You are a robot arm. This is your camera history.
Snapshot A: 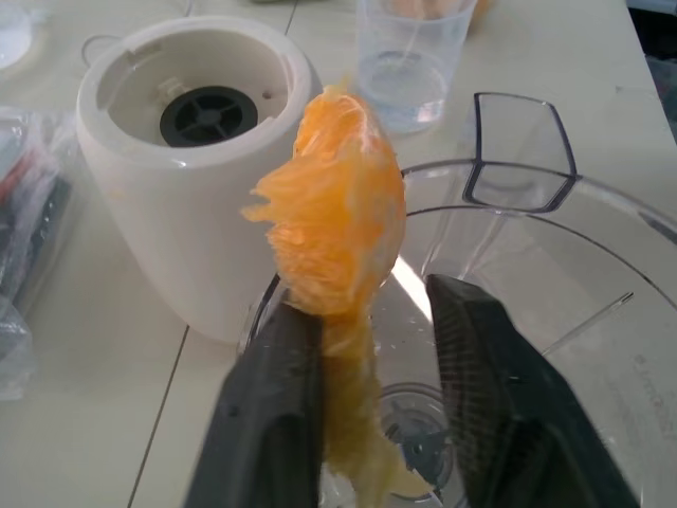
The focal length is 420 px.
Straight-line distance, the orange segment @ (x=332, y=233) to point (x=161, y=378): 23.5 cm.
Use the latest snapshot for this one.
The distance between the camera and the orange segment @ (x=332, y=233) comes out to 6.9 cm.
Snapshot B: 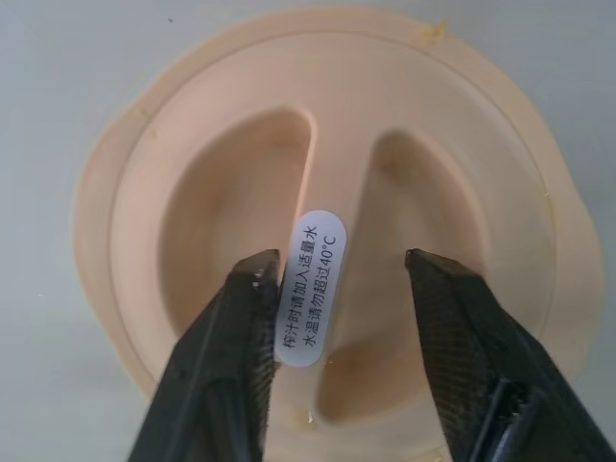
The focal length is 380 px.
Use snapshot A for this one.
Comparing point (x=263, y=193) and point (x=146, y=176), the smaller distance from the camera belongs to point (x=263, y=193).
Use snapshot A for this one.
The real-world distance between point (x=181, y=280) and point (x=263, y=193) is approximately 15.0 cm.
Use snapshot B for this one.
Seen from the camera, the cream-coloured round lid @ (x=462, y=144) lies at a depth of 9.2 cm.
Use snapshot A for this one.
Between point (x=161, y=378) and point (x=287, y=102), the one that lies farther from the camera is point (x=161, y=378).
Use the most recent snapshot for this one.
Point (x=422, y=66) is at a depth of 9.2 cm.
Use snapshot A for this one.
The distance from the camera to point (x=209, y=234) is 17.8 cm.
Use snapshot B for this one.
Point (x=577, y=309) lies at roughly 9.6 cm from the camera.
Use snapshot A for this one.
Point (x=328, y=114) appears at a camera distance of 7.9 cm.
